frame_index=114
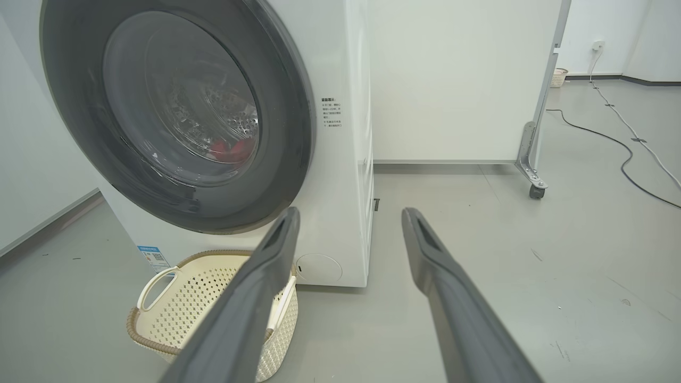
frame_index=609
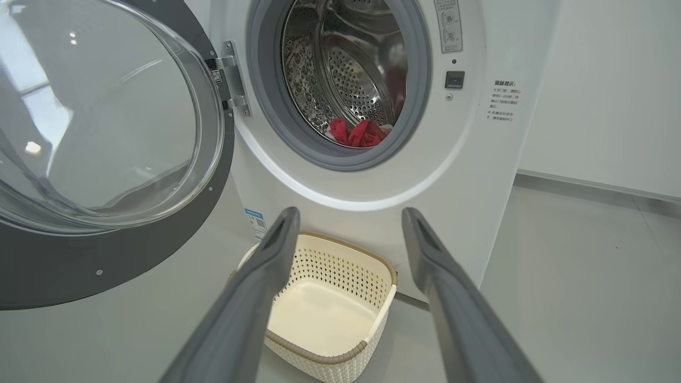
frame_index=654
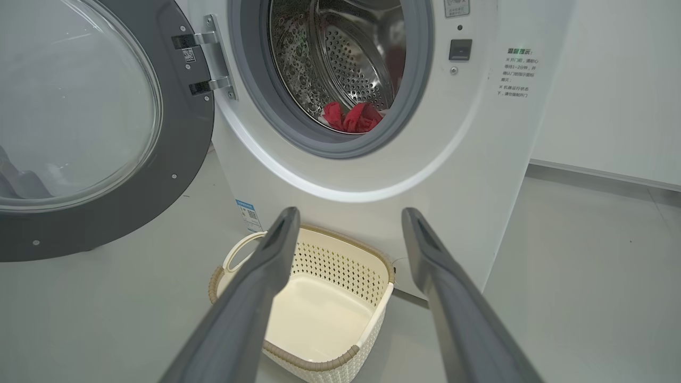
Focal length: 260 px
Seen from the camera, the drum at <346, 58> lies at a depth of 70.7cm.
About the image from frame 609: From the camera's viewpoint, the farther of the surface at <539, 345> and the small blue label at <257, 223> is the small blue label at <257, 223>.
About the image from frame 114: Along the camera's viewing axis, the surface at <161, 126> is 53.4cm out.
